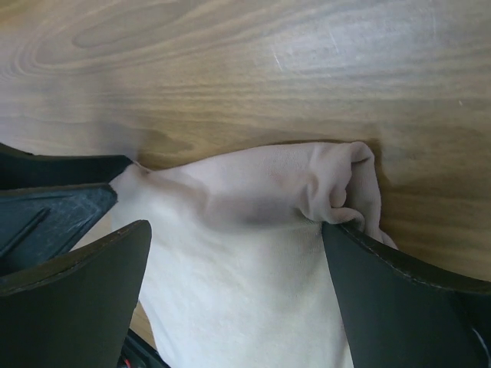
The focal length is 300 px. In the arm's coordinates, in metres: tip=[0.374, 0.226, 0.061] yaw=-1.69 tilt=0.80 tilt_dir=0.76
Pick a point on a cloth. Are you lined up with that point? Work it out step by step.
Cloth: at (245, 307)
Spot straight below the gripper: (252, 215)
Offset right in the image ≈ -0.006 m
Offset up in the image ≈ -0.067 m
Image right, in the arm's axes = (cos(yaw), sin(yaw)) = (cos(-1.69), sin(-1.69)) = (-0.119, -0.993)
Image up, in the arm's axes = (-sin(yaw), cos(yaw)) = (0.993, -0.119)
Move = offset right × image right + offset up × image up = -0.006 × (-0.119, -0.993) + (-0.067) × (0.993, -0.119) = (-0.066, 0.014) m
Goal = tip + move = (0.374, 0.226) + (-0.066, 0.014) = (0.308, 0.240) m
Length of the move = √((-0.066)² + 0.014²) = 0.067 m
Lined up (within 0.02 m)? 0.067 ≥ 0.02, so no
